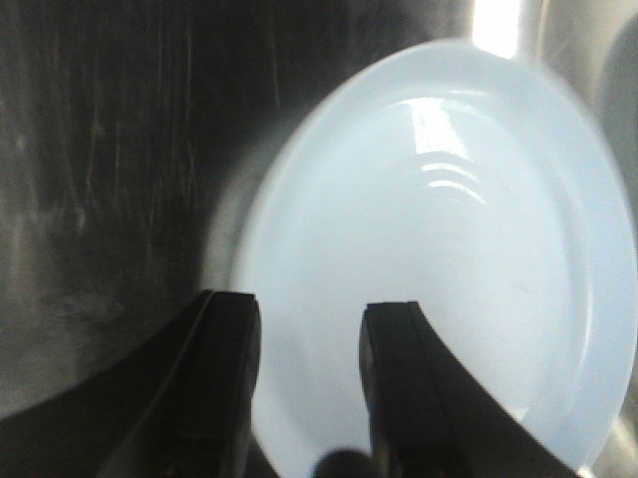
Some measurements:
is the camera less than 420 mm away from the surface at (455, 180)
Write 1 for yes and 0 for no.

1

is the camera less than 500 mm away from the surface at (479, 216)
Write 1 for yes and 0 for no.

1

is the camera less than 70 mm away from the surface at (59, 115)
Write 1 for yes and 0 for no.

0

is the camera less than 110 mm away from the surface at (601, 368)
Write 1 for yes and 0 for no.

0

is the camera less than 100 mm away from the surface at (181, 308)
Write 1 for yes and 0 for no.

0

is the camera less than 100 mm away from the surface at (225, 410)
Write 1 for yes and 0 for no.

1

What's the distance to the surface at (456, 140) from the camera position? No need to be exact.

211 mm

